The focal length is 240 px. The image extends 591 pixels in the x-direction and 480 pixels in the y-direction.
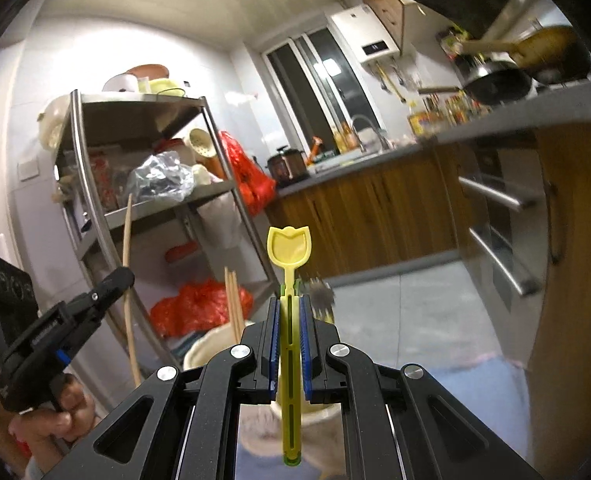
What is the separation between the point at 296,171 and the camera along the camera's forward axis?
1.682 metres

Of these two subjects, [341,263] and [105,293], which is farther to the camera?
[341,263]

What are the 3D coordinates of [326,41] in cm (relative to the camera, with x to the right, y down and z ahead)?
(30.1, -187.1, 167.8)

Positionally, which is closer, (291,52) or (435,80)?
(435,80)

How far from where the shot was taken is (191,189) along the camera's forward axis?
2.110 feet

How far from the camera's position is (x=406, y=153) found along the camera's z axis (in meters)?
1.211

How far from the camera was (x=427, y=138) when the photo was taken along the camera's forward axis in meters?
1.047

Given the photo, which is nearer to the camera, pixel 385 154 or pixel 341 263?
pixel 385 154

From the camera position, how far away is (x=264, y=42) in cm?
175.7

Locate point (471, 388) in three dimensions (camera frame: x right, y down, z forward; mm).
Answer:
(602, 498, 531)

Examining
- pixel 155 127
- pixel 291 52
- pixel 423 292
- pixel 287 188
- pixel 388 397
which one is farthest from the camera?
pixel 291 52

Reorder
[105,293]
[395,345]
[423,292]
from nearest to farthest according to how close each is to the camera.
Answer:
[105,293]
[395,345]
[423,292]

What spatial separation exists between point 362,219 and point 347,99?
117.8cm

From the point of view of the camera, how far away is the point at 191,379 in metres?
0.069

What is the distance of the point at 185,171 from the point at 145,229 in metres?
0.401

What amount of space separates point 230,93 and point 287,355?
82.74 inches

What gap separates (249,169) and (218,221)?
52.1 cm

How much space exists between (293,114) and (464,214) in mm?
1749

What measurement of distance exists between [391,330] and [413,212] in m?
0.711

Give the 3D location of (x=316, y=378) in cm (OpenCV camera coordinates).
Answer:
(0.7, 4.5, 6.9)

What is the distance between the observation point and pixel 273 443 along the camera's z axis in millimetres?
180

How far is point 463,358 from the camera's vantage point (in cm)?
66.9

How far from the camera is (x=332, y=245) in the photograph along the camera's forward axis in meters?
1.597
